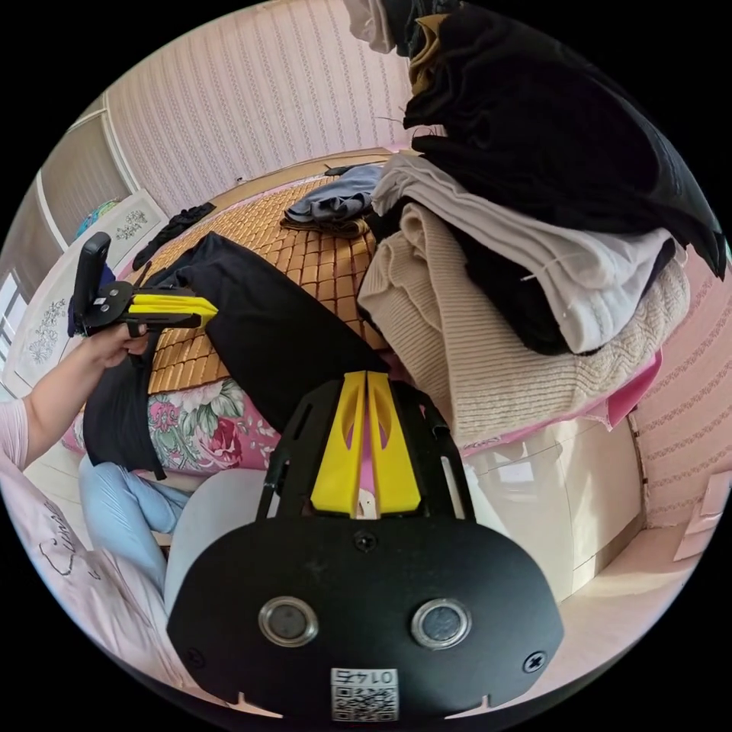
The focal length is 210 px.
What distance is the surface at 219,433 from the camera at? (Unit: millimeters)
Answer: Approximately 173mm
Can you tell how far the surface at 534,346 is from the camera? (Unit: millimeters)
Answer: Approximately 68mm
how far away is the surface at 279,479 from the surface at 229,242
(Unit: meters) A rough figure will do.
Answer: Approximately 0.47m
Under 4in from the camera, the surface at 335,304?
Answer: No
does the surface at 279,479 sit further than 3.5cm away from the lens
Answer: Yes
